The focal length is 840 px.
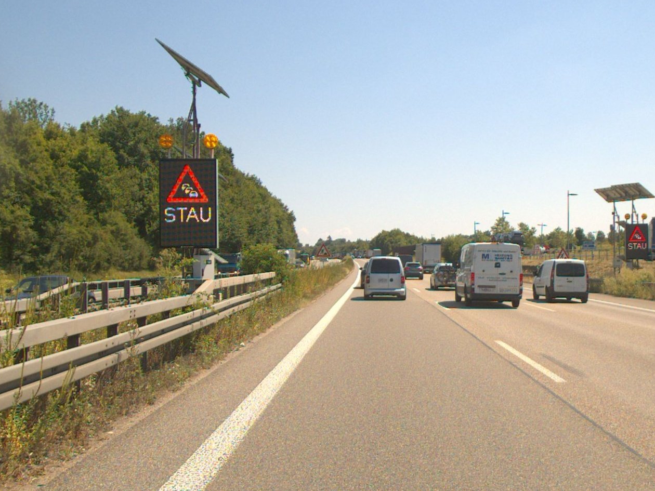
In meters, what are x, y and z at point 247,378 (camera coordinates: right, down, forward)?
(-1.09, 1.75, 11.64)

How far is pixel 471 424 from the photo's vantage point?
27.3ft

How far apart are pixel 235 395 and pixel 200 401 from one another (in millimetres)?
622

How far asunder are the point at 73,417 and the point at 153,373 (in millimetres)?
2818

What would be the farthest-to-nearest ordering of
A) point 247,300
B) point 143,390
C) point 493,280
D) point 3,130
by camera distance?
1. point 3,130
2. point 493,280
3. point 247,300
4. point 143,390

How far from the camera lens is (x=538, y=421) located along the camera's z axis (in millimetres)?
8274

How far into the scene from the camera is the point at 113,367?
9172mm

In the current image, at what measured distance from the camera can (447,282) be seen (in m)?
47.4

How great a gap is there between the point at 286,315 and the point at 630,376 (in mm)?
13440

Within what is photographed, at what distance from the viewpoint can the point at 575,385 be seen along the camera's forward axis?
10.9 m

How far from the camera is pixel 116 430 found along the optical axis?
805cm

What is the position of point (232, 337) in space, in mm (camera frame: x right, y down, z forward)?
(-1784, 1660, 15915)

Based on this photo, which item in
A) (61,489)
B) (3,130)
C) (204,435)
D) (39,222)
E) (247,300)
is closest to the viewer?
(61,489)

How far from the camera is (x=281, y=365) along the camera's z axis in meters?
13.1

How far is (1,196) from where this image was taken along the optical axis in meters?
64.5

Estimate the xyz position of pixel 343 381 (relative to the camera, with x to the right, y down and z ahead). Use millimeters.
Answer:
(220, 1733, 11209)

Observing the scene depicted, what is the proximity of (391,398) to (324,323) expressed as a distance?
12.2 metres

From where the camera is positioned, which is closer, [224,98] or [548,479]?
[548,479]

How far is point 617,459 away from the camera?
6.66 metres

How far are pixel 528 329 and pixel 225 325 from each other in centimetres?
843

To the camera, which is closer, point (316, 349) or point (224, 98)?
point (316, 349)

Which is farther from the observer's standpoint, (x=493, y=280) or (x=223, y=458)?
(x=493, y=280)

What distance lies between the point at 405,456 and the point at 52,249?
68.0 m
